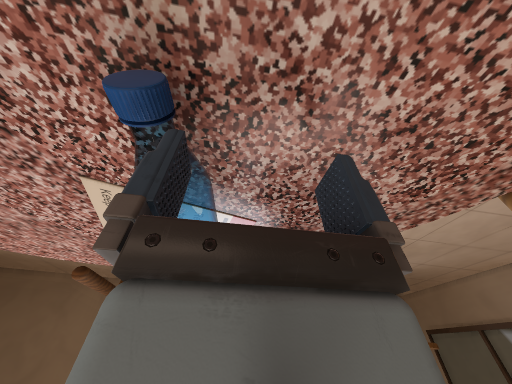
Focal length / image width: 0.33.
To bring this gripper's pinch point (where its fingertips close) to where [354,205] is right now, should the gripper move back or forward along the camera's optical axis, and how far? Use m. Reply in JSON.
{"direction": "back", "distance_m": 0.031}

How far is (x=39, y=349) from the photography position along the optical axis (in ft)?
8.775

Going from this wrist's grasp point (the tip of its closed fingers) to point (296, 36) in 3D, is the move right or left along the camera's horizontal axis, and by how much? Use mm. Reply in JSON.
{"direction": "right", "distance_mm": 22}

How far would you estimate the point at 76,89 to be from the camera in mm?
144

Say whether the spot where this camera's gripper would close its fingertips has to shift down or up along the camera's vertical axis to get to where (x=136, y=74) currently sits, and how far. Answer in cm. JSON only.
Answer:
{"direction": "up", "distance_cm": 5.1}

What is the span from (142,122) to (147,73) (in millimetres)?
30

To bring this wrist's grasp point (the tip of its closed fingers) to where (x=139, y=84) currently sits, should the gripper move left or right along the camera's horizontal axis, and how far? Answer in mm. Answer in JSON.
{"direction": "left", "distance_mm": 66}

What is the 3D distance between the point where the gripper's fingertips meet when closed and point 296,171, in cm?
7.7

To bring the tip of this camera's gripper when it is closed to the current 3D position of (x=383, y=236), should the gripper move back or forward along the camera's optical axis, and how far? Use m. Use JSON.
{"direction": "back", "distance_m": 0.047}

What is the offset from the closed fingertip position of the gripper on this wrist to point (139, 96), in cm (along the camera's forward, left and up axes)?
(-2.8, 6.5, 3.3)

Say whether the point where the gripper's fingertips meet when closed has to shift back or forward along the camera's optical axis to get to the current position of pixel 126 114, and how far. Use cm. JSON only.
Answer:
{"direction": "back", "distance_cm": 2.2}

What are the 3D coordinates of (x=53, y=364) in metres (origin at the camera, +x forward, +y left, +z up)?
(2.604, 2.799, -2.385)

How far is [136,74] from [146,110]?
26mm

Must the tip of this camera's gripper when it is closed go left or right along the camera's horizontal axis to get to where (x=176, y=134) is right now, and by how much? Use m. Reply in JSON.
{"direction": "left", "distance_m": 0.047}

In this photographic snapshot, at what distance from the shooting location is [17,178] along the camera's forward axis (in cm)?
22.8

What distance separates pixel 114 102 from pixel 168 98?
0.093 ft

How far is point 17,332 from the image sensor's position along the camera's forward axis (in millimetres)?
2750

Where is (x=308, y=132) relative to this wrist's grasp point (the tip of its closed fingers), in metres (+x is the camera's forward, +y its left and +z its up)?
(0.031, -0.042, 0.032)

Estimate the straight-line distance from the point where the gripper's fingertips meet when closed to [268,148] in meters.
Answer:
0.051

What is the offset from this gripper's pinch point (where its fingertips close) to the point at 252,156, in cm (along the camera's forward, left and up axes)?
(5.4, 0.6, 1.6)
